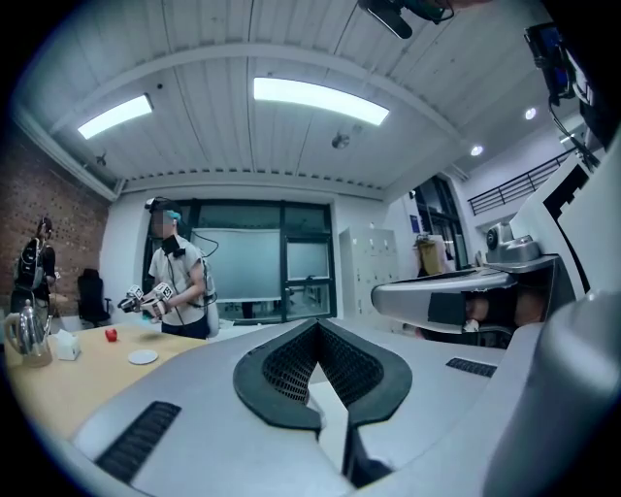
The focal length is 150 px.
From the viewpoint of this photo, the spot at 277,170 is 226 centimeters away.
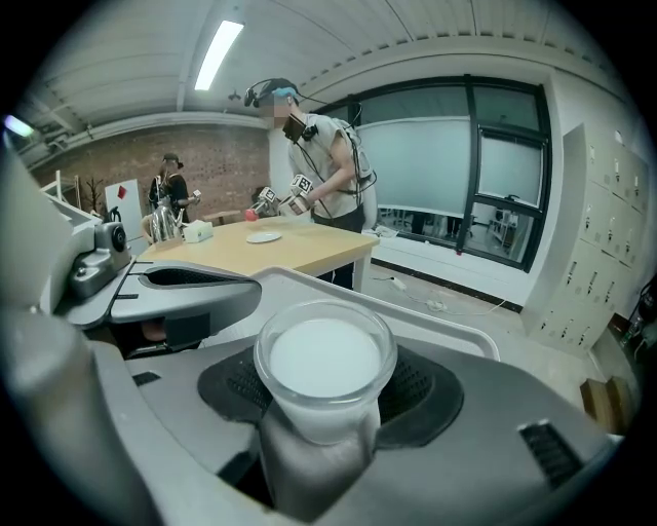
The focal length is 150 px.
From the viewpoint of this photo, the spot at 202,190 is 233 centimeters away.
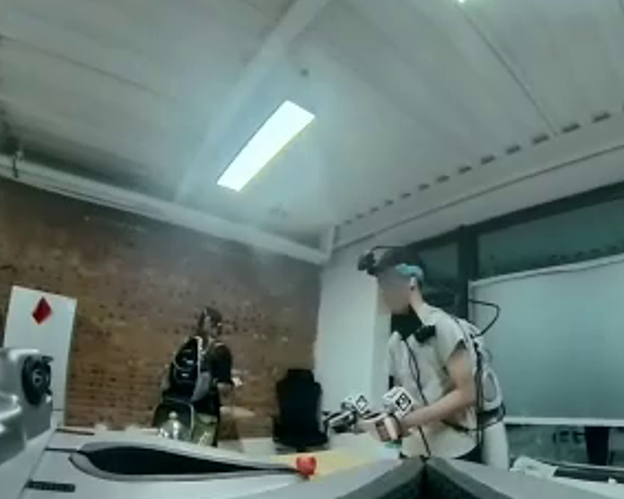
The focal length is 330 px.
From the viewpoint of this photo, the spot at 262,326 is 394 centimeters away.
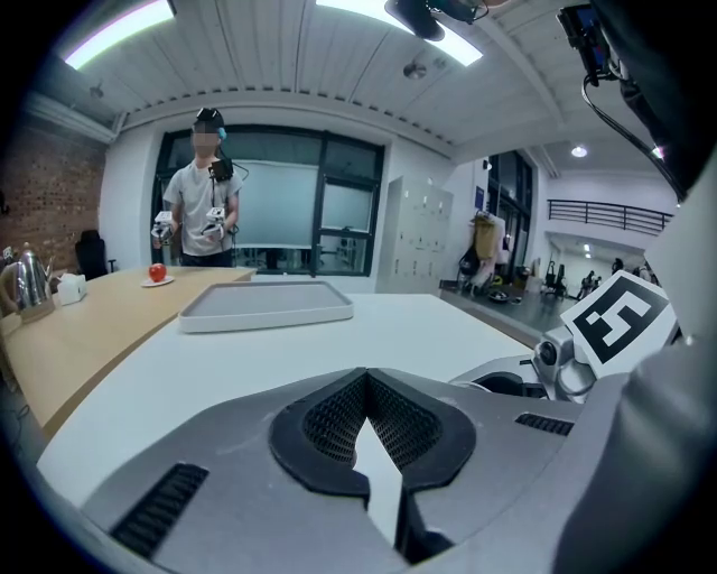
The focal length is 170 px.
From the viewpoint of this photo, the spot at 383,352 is 29 centimeters away.
